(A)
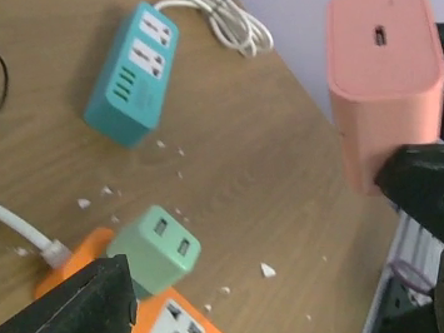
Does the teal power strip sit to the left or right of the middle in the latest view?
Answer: left
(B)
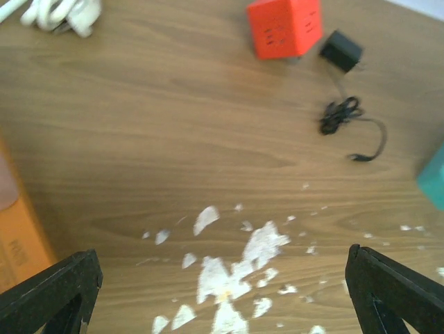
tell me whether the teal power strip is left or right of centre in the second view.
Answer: right
